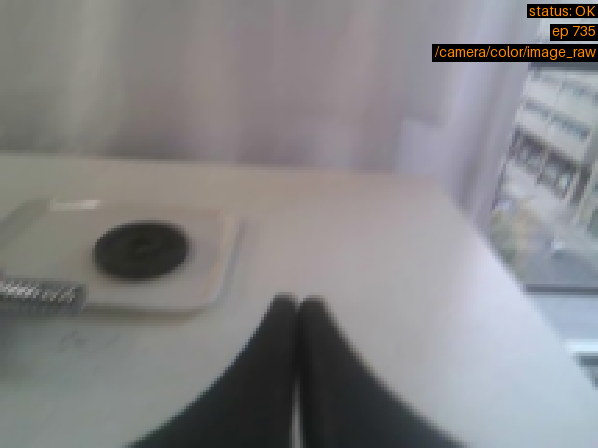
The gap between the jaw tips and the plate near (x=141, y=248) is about 15.7 inches.
